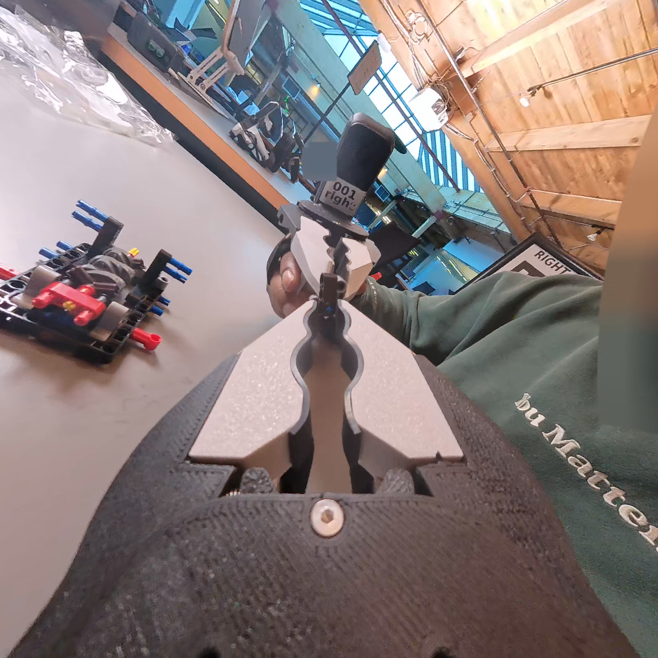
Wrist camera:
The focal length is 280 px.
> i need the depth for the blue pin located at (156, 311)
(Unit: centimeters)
It's roughly 19.7 cm from the lens.
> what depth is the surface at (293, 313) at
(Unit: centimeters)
Somewhere near 11.8 cm.
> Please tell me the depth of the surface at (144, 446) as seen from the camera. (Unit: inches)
About 2.6 in from the camera.
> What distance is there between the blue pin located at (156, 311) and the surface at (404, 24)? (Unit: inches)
Close to 227.2 in.
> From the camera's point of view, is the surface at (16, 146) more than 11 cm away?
yep
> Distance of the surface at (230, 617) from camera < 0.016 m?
nope
